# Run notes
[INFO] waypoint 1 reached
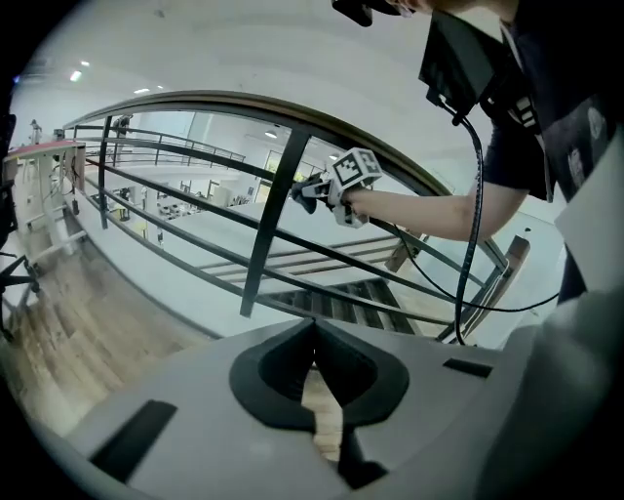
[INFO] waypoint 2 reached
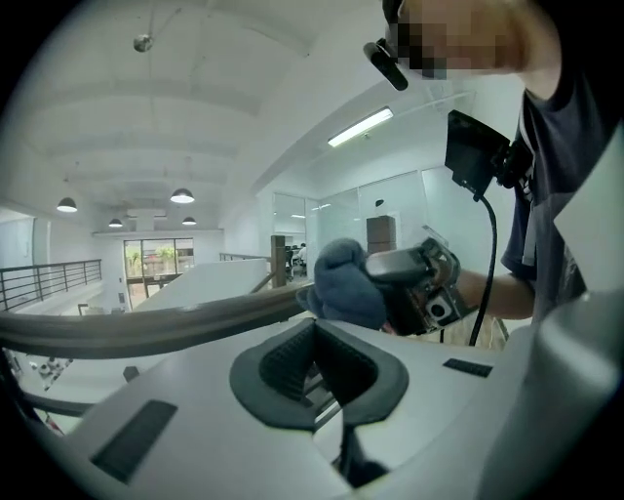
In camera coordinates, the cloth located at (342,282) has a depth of 13 centimetres.
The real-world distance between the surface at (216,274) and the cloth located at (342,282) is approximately 168 centimetres.
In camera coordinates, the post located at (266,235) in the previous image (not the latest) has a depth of 46 centimetres.
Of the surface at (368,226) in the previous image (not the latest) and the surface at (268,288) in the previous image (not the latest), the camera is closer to the surface at (368,226) in the previous image (not the latest).
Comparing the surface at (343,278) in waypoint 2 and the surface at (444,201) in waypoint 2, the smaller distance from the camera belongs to the surface at (343,278) in waypoint 2.
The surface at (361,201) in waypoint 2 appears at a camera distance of 283 centimetres.
